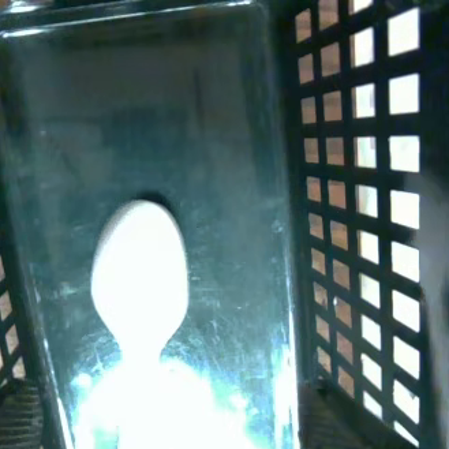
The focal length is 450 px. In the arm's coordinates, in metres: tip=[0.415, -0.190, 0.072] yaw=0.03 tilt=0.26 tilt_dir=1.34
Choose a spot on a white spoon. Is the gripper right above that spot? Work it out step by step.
White spoon: pixel (138, 270)
Where the gripper would land: (148, 313)
Offset right in the picture ≈ -0.003 m
Offset up in the picture ≈ 0.015 m
Picture right, in the arm's axes = (cos(yaw), sin(yaw)) = (cos(0.03), sin(0.03)) = (1.000, 0.030)
Picture up, in the arm's axes = (-sin(yaw), cos(yaw)) = (-0.030, 1.000)
Move = offset right × picture right + offset up × picture up = -0.003 × (1.000, 0.030) + 0.015 × (-0.030, 1.000) = (-0.003, 0.015) m
New position = tip + move = (0.415, -0.190) + (-0.003, 0.015) = (0.412, -0.175) m
Distance to move = √((-0.003)² + 0.015²) = 0.015 m
Lined up (within 0.02 m)? 0.015 < 0.02, so yes
